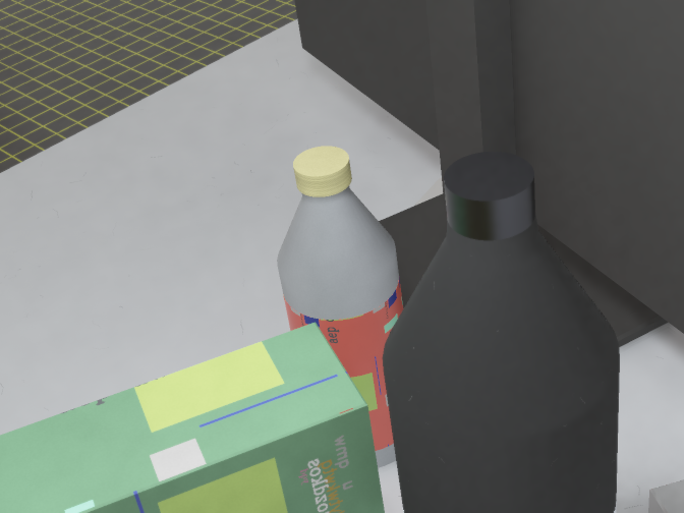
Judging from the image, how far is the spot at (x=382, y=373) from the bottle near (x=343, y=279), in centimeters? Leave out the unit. 7.4
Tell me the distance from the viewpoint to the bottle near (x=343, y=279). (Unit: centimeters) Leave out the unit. 61.0
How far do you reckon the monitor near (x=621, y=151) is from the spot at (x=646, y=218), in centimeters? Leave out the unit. 4.0
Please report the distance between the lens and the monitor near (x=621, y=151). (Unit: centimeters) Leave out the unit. 63.1
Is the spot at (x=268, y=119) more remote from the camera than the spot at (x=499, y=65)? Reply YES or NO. YES
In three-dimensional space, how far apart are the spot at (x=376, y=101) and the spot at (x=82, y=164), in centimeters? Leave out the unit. 30.0
